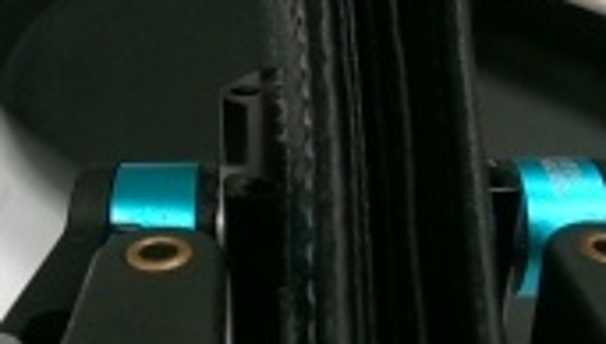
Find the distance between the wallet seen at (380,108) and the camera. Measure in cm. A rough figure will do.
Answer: approximately 8 cm
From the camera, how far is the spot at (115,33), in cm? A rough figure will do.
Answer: approximately 30 cm
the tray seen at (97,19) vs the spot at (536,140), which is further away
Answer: the tray seen at (97,19)
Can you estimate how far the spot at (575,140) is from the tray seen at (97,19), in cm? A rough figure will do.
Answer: approximately 19 cm
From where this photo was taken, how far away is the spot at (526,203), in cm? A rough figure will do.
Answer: approximately 9 cm
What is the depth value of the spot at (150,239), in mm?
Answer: approximately 79 mm
